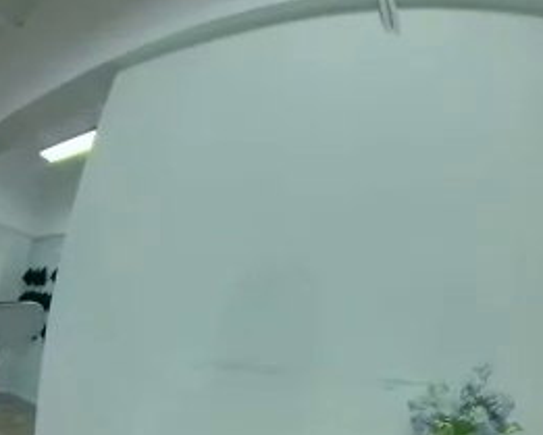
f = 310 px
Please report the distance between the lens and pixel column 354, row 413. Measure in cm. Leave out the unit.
47.0
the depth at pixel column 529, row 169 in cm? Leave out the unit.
57.8
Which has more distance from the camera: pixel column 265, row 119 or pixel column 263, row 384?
pixel column 265, row 119
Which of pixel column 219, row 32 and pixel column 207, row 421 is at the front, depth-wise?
pixel column 207, row 421
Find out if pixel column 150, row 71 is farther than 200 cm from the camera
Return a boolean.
False
